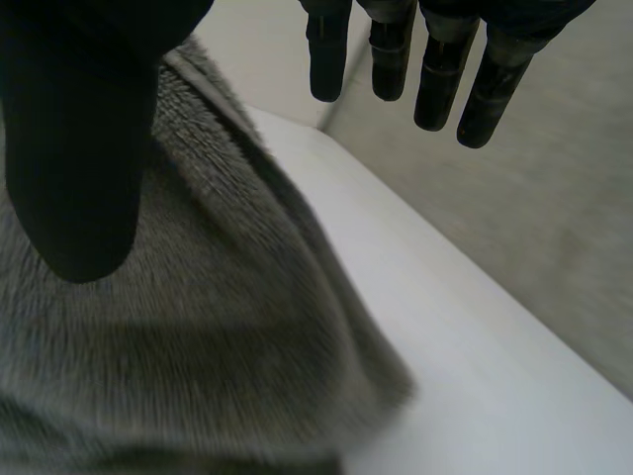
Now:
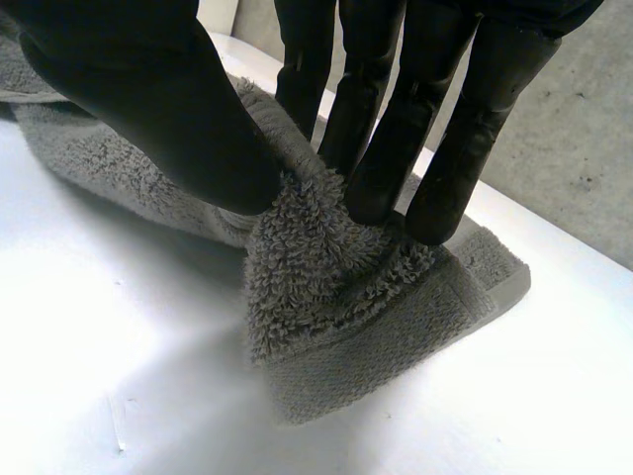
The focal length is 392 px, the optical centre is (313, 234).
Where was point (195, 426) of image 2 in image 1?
out of view
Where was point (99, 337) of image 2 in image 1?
out of view
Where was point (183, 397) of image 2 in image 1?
out of view
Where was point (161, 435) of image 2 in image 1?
out of view
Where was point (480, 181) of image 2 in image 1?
[550, 332]
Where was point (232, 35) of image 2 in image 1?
[323, 130]
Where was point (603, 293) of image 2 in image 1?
out of view
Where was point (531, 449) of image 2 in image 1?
out of view
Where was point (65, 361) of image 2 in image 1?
out of view
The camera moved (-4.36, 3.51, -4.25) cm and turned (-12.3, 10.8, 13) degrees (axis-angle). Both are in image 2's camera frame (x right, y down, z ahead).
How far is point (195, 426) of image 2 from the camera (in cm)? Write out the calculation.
Match in image 1: out of view, so can't triangulate
Depth by eye ≈ 14.9 cm
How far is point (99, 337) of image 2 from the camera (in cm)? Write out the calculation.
Match in image 1: out of view, so can't triangulate
Depth by eye ≈ 16.7 cm
